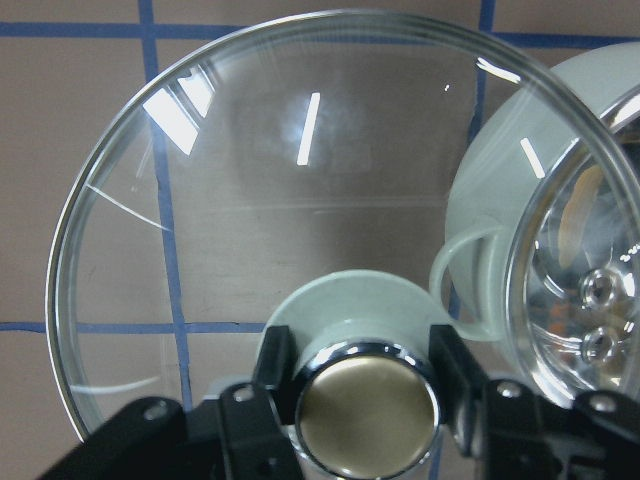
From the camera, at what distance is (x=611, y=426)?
96 millimetres

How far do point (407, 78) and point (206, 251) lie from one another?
211 mm

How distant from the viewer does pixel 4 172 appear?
0.364m

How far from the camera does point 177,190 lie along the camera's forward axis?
0.373 meters

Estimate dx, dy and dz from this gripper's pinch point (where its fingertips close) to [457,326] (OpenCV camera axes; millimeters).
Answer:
(67, 15, 126)

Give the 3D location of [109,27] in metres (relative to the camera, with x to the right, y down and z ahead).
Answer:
(-0.156, -0.151, 0.333)

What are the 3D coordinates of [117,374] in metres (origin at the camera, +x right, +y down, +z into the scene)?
(-0.193, 0.124, 0.427)

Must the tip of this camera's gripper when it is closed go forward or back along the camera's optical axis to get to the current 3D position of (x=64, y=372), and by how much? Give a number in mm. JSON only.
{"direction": "forward", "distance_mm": 35}

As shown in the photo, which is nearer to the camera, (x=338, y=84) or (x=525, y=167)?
(x=525, y=167)

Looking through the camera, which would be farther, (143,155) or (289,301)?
(143,155)

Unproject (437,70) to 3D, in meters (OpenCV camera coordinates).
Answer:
(0.081, -0.125, 0.347)

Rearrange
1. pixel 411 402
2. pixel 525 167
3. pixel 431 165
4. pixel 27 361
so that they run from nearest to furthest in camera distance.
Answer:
pixel 411 402, pixel 525 167, pixel 431 165, pixel 27 361

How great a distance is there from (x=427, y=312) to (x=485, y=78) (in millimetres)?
256

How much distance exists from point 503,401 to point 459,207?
7.85 inches

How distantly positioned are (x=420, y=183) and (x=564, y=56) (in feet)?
0.454

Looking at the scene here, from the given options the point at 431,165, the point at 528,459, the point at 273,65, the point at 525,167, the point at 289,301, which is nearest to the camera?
the point at 528,459

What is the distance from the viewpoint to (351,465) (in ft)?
0.438

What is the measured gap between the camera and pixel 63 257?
185 millimetres

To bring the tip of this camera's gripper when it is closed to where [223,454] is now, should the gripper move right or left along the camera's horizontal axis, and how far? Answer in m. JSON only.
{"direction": "left", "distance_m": 0.032}

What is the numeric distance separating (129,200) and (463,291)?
265 mm

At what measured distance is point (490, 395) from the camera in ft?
0.351

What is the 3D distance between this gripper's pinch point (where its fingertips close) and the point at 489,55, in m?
0.118

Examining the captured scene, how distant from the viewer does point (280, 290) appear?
403mm

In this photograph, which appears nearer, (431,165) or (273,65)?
(273,65)

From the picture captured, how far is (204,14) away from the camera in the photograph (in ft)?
1.088

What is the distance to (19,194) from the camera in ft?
1.215

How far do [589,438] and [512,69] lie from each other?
0.447 feet
